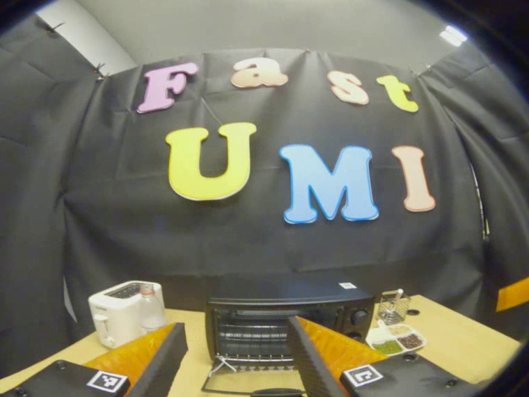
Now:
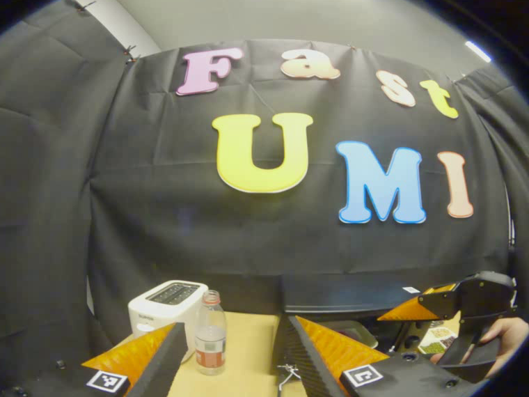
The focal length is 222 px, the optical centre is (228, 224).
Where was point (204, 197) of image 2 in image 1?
[160, 206]
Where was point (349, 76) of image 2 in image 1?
[299, 80]
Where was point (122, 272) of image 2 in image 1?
[94, 277]
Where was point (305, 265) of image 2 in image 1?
[254, 265]
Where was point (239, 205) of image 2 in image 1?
[190, 211]
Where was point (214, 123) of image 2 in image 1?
[167, 138]
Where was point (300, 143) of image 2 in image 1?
[243, 151]
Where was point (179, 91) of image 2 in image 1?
[139, 109]
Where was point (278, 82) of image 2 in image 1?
[227, 94]
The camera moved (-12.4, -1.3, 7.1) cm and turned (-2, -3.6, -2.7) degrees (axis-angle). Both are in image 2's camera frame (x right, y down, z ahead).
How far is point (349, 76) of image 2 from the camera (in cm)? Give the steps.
Match in image 1: (299, 80)
Lens distortion: too large to triangulate
Depth by eye: about 64.5 cm
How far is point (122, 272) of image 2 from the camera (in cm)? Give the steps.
Match in image 1: (94, 277)
Lens distortion: too large to triangulate
Depth by eye: about 77.7 cm
